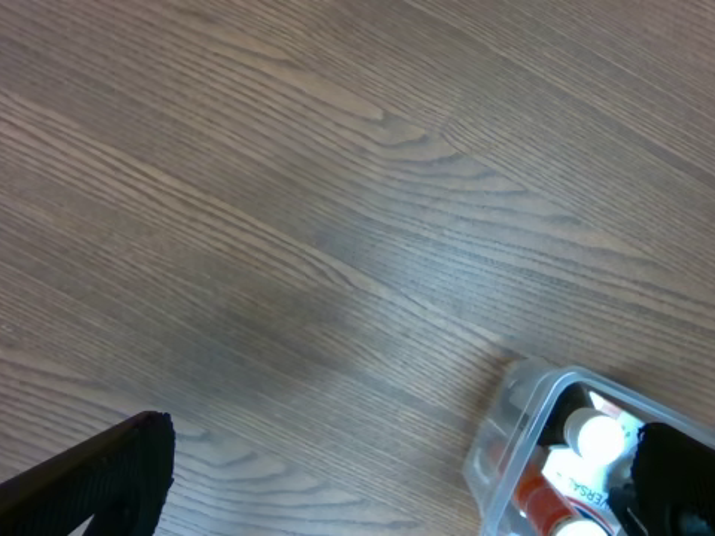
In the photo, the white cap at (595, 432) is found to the right of the gripper.
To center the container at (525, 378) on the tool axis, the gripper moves 101 mm to the right and 184 mm down.
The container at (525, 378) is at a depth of 398 mm.
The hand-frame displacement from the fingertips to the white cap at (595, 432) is 114 mm to the right, 140 mm down and 143 mm forward.
